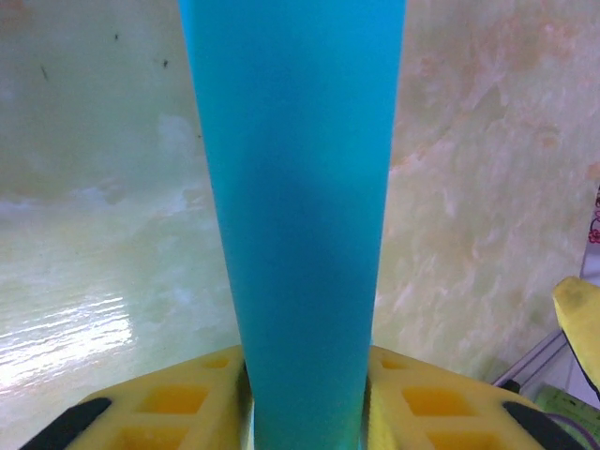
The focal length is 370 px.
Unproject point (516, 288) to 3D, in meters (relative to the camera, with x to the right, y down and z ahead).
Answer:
(0.219, 0.065, 0.371)

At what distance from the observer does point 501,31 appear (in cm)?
25.1

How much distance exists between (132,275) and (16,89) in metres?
0.071

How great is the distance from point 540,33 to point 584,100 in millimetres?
130

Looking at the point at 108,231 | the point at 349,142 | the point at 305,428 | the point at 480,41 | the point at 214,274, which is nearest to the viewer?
the point at 349,142

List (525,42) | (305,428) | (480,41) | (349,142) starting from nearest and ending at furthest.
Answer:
(349,142)
(305,428)
(480,41)
(525,42)

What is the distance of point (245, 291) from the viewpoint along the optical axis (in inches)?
2.47

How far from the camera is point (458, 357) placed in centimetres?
32.8

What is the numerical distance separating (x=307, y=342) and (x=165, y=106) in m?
0.108

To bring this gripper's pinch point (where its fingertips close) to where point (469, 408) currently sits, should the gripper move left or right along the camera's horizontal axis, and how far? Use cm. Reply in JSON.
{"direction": "right", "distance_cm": 2.9}

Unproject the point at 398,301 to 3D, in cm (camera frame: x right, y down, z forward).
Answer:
(6.8, 5.3, 25.2)

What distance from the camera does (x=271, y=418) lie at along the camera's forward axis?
0.075 metres

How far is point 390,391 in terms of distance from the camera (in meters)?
0.068

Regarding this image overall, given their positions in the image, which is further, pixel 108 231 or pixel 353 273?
pixel 108 231

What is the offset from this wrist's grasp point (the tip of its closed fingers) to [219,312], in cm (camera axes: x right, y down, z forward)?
(-3.8, 1.1, 7.4)

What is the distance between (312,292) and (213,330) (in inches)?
4.83

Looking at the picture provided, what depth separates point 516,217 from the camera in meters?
0.333

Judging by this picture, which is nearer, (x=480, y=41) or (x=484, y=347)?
(x=480, y=41)

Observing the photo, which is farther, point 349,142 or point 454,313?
point 454,313

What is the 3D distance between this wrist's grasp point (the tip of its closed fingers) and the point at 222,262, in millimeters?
78

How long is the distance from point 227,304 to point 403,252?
0.126 meters

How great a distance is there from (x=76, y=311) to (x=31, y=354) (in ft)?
0.064

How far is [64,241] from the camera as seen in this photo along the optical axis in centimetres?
12.5

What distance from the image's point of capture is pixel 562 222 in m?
0.406

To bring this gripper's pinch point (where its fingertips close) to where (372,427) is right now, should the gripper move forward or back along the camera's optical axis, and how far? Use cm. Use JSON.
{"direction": "back", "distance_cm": 2.0}

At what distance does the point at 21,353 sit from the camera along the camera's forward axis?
0.412ft

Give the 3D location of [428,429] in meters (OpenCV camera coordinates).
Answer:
(0.020, 0.032, 0.057)
